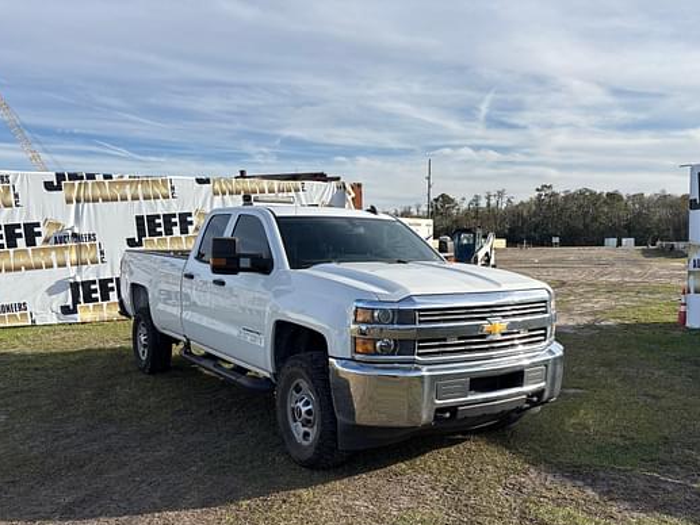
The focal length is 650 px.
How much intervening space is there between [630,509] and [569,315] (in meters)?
9.43

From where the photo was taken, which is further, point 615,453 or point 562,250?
point 562,250

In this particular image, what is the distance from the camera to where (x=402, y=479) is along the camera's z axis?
4526 mm

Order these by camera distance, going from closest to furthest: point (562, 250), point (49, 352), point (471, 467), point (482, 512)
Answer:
point (482, 512) < point (471, 467) < point (49, 352) < point (562, 250)

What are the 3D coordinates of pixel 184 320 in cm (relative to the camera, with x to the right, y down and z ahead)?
(-171, 60, 683)

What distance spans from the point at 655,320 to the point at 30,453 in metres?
10.9

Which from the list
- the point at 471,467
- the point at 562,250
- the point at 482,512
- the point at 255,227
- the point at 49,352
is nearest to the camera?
the point at 482,512

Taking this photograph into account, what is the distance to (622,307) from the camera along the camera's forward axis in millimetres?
14330

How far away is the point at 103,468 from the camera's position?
4.95 meters

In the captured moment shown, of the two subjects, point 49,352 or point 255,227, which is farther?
point 49,352

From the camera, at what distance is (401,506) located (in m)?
4.10

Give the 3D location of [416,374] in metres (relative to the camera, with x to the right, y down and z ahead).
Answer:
(0.43, 0.72, 4.18)

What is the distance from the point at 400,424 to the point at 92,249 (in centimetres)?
1122

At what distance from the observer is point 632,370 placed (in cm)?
793

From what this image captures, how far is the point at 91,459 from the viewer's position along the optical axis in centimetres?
516

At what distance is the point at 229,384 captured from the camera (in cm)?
754

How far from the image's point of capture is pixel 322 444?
177 inches

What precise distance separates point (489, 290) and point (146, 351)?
197 inches

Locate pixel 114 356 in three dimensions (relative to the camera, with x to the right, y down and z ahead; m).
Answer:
(-3.41, 1.37, 9.57)

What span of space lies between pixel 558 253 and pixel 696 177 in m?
40.5

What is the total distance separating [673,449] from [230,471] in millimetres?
3446

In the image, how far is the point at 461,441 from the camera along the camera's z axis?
5248 millimetres
